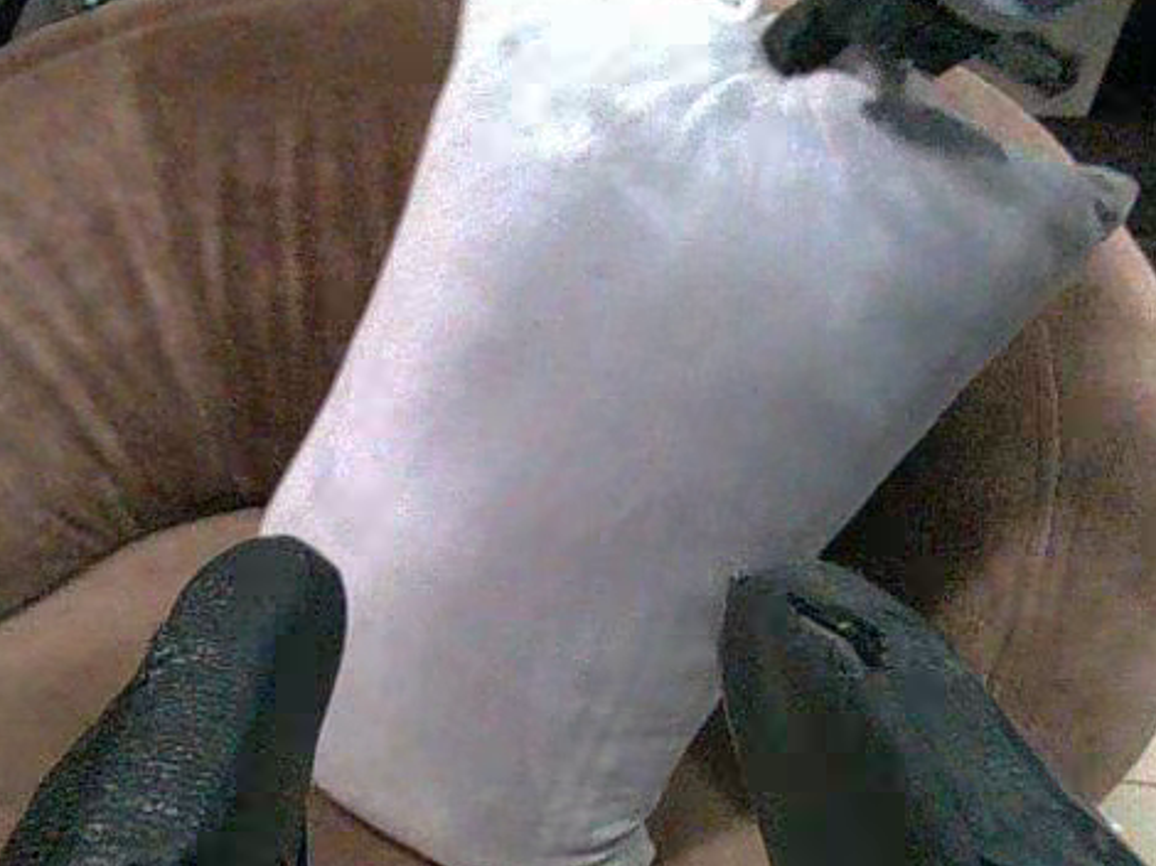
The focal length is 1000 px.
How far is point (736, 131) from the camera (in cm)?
39.3
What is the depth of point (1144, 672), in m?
0.460
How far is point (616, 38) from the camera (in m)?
0.418
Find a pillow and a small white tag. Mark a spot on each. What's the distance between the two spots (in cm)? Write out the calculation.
Pillow: pixel (692, 281), depth ≈ 39.6 cm
Small white tag: pixel (731, 1), depth ≈ 43.3 cm
Gap across the image ≈ 13.4 cm
Depth gap = 43.3 - 39.6 = 3.7 cm
Straight-line distance = √(gap across the image² + depth gap²) = √(13.4² + 3.7²) = 13.9 cm
